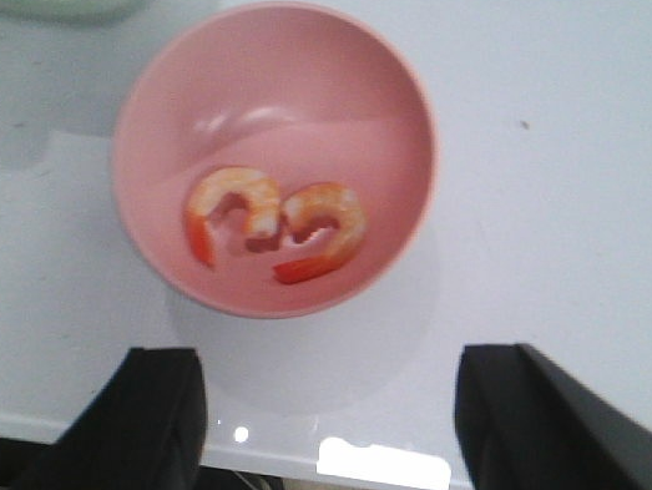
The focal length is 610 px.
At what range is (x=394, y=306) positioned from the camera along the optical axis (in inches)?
12.24

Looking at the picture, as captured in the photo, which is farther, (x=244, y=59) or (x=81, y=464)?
(x=244, y=59)

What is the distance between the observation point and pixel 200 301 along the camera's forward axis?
0.243m

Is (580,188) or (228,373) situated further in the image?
(580,188)

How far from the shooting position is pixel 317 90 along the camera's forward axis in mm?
299

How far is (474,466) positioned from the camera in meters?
0.103

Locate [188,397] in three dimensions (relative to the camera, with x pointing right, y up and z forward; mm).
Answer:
(-22, -25, 101)

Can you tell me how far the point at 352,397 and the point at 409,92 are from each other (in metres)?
0.148

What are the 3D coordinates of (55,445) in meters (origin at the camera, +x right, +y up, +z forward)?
(-0.037, -0.028, 0.085)

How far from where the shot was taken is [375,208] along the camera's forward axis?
0.293 metres

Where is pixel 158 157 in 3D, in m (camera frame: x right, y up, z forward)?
(-0.075, 0.039, 0.275)

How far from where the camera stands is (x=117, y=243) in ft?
1.000

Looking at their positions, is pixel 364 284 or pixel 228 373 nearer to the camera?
pixel 364 284

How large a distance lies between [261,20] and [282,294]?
12.1cm

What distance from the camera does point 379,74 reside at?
27.8 cm

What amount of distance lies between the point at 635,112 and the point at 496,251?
0.109 meters

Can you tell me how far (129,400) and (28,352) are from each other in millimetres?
231

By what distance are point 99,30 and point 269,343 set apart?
185 mm

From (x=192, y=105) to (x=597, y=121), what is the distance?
213 millimetres

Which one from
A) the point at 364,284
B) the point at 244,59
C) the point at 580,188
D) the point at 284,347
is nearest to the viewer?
the point at 364,284

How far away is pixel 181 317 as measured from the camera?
0.303 meters

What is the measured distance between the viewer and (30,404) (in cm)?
29.2

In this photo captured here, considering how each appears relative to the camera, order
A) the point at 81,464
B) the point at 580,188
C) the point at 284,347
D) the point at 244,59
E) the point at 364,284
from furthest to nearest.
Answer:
the point at 580,188 → the point at 284,347 → the point at 244,59 → the point at 364,284 → the point at 81,464
